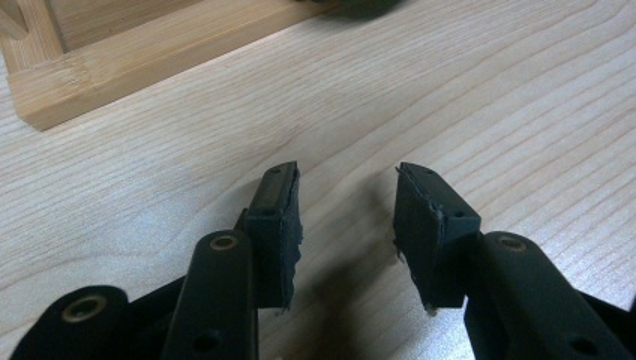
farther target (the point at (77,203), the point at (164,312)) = The point at (77,203)
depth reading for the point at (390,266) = 106 mm
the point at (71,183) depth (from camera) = 116 mm
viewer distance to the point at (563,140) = 122 mm
